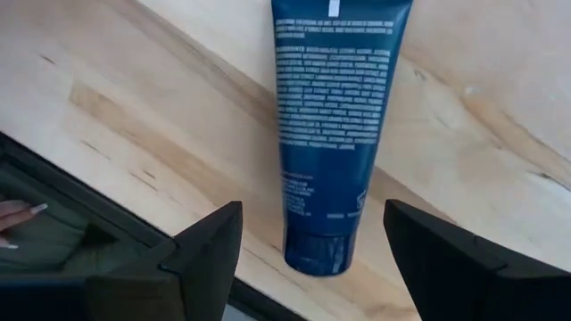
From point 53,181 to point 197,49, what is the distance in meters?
0.11

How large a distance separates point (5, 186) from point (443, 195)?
0.707ft

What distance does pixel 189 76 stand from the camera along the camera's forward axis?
0.12m

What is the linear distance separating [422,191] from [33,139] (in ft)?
0.60

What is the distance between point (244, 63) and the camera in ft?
0.37

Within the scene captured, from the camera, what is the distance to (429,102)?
0.11 m

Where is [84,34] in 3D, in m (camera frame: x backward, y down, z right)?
(-0.116, -0.051, -0.084)

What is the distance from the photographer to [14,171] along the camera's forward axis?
14.8 centimetres

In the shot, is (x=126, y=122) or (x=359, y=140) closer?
(x=359, y=140)

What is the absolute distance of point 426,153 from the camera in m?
0.11

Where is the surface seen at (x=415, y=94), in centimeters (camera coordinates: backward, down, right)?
(-10.6, -2.5, 4.6)

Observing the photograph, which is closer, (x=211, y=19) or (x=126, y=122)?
(x=211, y=19)

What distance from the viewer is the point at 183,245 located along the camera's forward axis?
0.07 meters

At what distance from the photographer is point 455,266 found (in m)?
0.07

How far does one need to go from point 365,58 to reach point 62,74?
12.8 cm

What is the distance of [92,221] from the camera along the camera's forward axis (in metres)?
0.15
